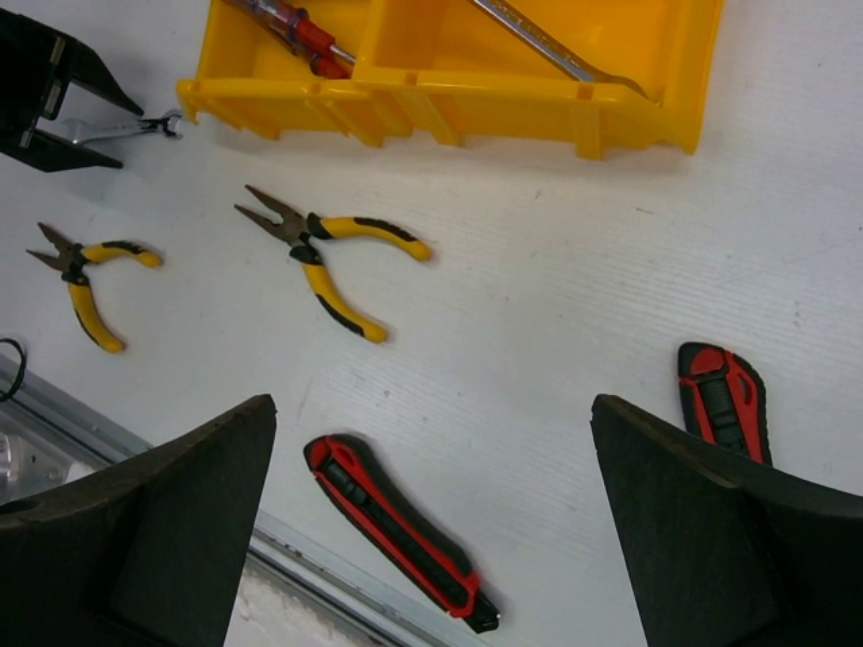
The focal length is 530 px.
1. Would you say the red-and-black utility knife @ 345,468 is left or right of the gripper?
left
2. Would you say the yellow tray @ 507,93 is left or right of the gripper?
right
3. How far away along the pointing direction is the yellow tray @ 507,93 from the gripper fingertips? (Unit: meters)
around 0.172m
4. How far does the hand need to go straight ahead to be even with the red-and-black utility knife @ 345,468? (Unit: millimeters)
around 76mm
